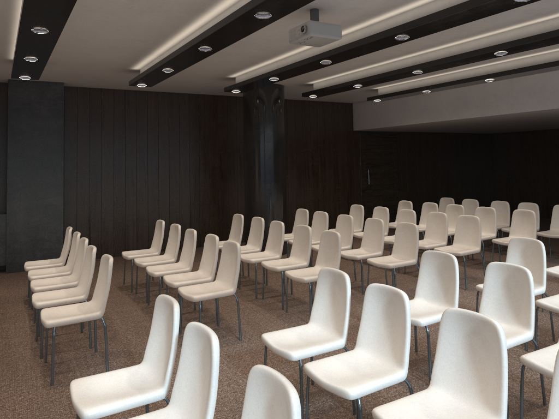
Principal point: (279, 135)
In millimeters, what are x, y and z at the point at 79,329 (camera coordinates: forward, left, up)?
(4964, 2070, -2010)

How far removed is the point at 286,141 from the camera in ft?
36.1

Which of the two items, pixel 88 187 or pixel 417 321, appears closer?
pixel 417 321

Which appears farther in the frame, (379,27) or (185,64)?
(185,64)

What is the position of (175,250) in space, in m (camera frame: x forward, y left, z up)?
(6.27, 1.36, -1.50)

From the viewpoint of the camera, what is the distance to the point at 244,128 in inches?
355

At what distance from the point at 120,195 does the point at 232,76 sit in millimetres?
3209

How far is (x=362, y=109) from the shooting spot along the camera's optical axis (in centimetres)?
1171

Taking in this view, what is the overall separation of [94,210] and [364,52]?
235 inches

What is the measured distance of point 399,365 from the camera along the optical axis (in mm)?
2763

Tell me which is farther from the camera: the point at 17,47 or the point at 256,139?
the point at 256,139

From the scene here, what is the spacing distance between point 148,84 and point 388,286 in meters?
5.35

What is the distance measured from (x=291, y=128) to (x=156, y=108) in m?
3.15

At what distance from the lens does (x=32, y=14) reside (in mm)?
3874

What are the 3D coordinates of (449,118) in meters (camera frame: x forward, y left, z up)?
(9.48, -3.36, 0.35)

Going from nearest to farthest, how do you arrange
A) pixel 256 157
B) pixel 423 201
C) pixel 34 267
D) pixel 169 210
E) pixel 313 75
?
pixel 34 267, pixel 313 75, pixel 256 157, pixel 169 210, pixel 423 201

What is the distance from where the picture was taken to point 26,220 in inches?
310

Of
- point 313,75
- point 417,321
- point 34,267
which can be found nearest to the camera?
point 417,321

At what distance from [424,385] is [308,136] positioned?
797cm

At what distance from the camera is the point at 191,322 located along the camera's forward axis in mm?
2395

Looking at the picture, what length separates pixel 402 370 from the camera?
8.94 ft

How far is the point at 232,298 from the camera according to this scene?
600cm

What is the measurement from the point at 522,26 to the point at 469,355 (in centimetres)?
415
